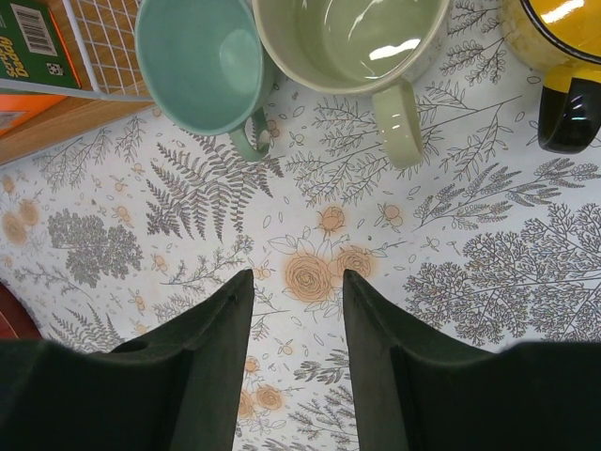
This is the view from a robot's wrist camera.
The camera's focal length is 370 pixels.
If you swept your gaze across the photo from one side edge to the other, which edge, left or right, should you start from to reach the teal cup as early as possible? Left.
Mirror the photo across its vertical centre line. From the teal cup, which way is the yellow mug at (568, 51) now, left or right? Left.
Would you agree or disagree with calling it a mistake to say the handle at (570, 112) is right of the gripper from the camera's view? Disagree.
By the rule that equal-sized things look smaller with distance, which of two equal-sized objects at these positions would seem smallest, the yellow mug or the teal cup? The teal cup.
